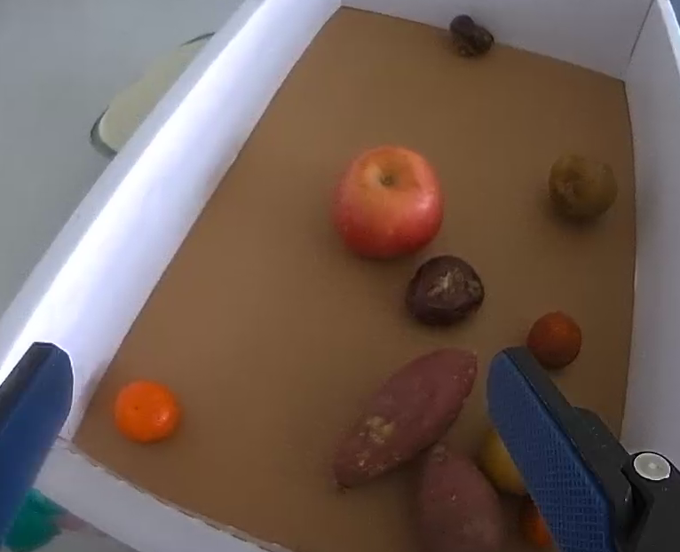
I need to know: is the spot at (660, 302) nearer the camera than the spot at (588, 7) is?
yep
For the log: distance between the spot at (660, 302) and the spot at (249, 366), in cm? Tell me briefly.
Around 23.6 centimetres, point to point.
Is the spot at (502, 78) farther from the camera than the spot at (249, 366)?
yep
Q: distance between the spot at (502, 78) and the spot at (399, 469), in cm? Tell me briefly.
roughly 32.1 centimetres
